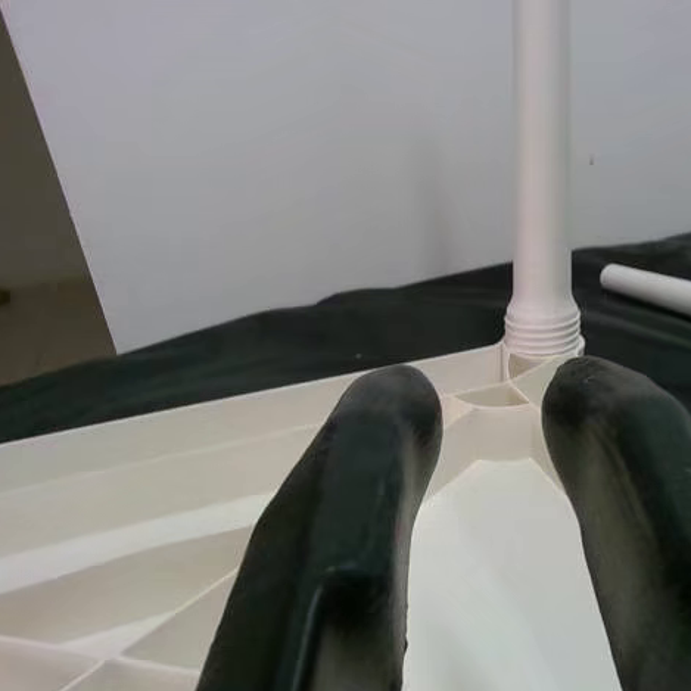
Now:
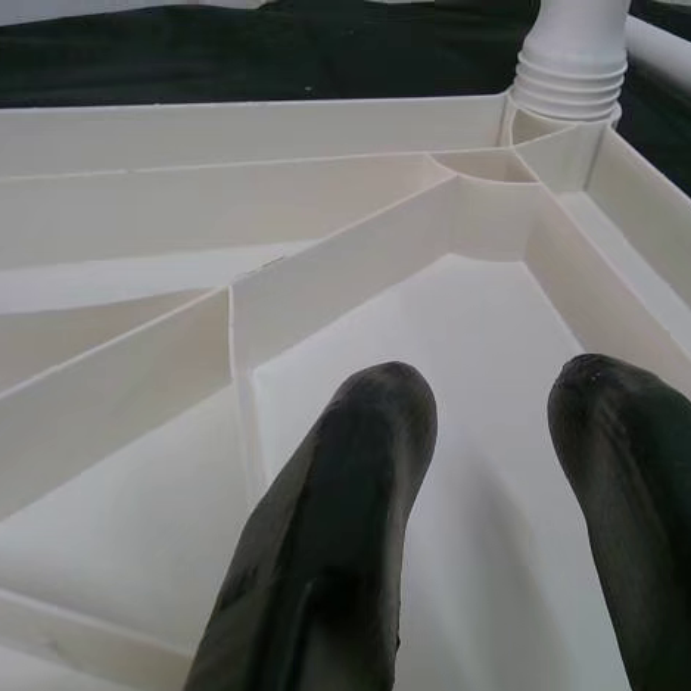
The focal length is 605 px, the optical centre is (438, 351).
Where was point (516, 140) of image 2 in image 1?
[512, 375]
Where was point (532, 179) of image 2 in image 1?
[526, 401]
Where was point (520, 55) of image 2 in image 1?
[506, 318]
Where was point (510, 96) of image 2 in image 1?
[504, 345]
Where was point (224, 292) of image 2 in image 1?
hidden
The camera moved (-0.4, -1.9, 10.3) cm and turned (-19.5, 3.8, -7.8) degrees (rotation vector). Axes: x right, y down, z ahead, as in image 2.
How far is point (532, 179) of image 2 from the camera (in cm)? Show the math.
Same point in image 1: (526, 401)
Lens distortion: small
With the camera's turn undone = (526, 401) rotated by (19.5, -3.8, 7.8) degrees = (494, 202)
Disparity in x = 494 − 532 = -38 px
Pixels from centre = 494 − 438 = 56 px
Depth = (focal length × move right − pixels from centre × move ahead) ÷ disparity = (605 × (-0.4) − 56 × 10.3) ÷ (-38) = (-242 − 576.8) ÷ (-38) = -818.8 ÷ (-38) = 21.5 cm
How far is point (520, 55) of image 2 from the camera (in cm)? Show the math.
Same point in image 1: (506, 318)
Lens distortion: small
With the camera's turn undone = (506, 318) rotated by (19.5, -3.8, 7.8) degrees = (488, 108)
Disparity in y = 108 − 55 = 53 px
Pixels from centre = 108 − 351 = -243 px
Depth = (focal length × move down − pixels from centre × move ahead) ÷ disparity = (605 × (-1.9) − (-243) × 10.3) ÷ 53 = (-1149.5 − (-2502.9)) ÷ 53 = 1353.4 ÷ 53 = 25.5 cm
